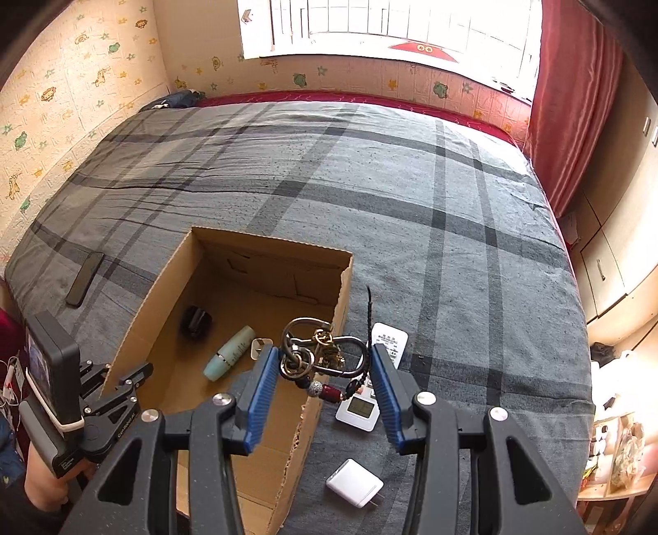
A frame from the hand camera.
### Tell me the distance between the camera and pixel column 457, row 151.
58.5 centimetres.

### Is there a charger in this image? (Y/N)
Y.

### Next, the distance between pixel column 375, row 407 and the remote at pixel column 391, row 338. Not visible? Then just say 'None'.
8.9 centimetres.

### How far does pixel column 233, row 156 lie from the point of view of this shot?
60.1 centimetres.

